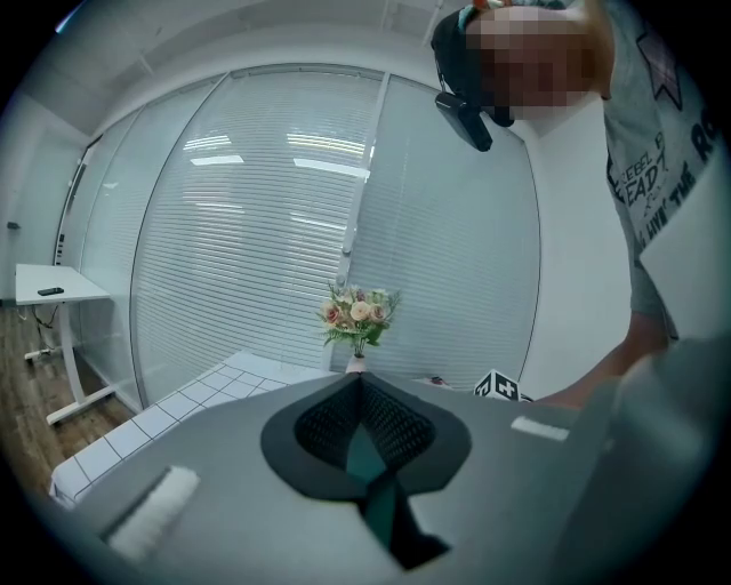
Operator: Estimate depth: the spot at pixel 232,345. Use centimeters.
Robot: 56.8 centimetres
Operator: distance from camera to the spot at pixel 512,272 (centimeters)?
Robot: 72.7 centimetres
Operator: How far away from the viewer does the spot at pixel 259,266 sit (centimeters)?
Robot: 58.0 centimetres
